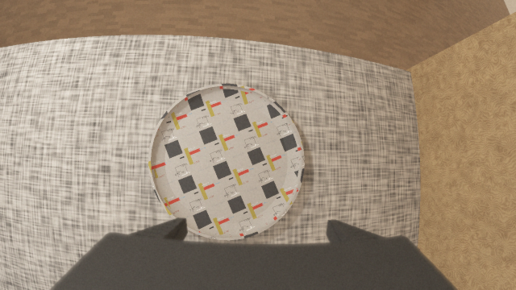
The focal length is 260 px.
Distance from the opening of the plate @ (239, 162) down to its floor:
19 millimeters
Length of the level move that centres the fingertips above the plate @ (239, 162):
57 millimeters
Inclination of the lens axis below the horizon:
76 degrees
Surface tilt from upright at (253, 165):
90 degrees
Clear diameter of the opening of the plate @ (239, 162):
265 millimeters
